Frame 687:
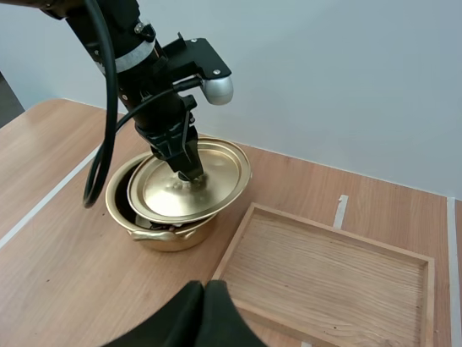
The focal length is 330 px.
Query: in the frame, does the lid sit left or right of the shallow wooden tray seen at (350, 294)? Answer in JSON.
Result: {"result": "left"}
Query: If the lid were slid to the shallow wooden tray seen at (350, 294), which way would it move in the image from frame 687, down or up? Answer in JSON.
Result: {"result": "down"}
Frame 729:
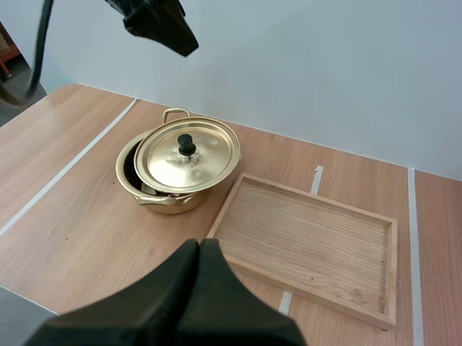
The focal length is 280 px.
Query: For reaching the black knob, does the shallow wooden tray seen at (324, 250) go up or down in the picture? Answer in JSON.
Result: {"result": "up"}
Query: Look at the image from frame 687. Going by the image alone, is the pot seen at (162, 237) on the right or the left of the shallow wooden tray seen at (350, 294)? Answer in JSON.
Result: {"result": "left"}
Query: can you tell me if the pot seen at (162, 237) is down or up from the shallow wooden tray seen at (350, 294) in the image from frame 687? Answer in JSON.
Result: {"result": "up"}
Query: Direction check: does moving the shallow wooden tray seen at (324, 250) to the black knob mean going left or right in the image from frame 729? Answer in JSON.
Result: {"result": "left"}
